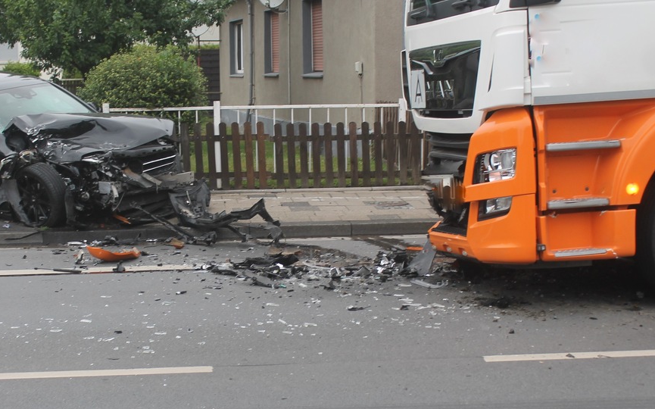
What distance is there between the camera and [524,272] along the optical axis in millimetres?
7231

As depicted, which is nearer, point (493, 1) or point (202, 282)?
point (493, 1)

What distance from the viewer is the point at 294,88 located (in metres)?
18.5

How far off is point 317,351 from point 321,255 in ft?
9.54

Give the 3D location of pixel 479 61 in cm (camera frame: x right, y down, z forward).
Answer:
(106, -100, 592)

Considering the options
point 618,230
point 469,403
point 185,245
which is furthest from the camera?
point 185,245

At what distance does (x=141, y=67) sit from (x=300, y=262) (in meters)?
6.47

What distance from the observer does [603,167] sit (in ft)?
19.3

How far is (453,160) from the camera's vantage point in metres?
6.43

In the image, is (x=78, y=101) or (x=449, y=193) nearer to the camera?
(x=449, y=193)

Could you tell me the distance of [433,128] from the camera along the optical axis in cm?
667

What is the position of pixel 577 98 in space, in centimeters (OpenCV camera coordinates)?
(168, -71, 572)

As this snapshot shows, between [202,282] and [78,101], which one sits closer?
[202,282]

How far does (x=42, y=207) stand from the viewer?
29.9 ft

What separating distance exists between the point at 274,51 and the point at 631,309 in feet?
50.5

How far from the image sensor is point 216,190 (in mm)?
11542

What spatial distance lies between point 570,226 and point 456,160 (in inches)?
38.9

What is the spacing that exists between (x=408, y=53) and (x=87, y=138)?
3979 millimetres

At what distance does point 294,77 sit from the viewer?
60.5 feet

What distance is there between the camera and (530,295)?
6.52 metres

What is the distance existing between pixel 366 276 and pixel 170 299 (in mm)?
1669

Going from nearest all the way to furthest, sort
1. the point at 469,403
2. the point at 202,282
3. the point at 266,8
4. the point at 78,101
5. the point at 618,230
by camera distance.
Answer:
1. the point at 469,403
2. the point at 618,230
3. the point at 202,282
4. the point at 78,101
5. the point at 266,8

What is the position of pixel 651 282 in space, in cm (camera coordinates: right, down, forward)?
(230, 56, 606)
